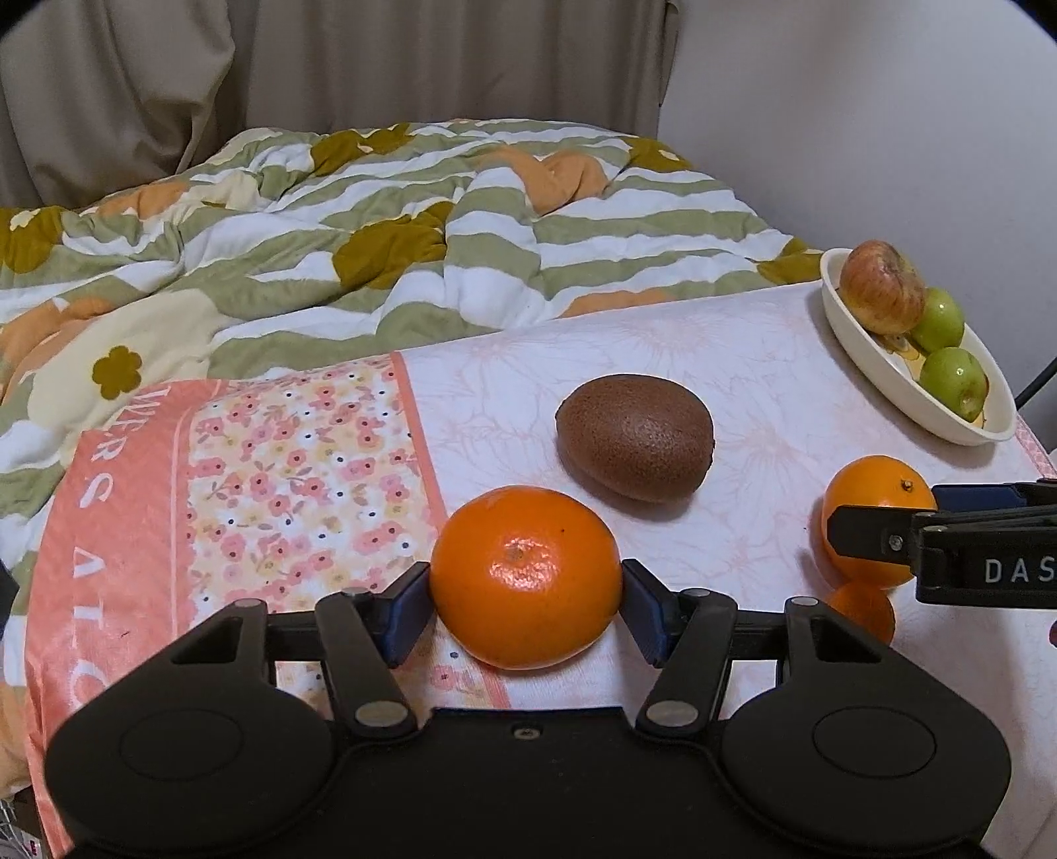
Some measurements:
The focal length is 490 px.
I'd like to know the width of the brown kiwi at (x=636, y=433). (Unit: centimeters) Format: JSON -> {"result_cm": 6}
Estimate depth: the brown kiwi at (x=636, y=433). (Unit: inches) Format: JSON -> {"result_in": 7}
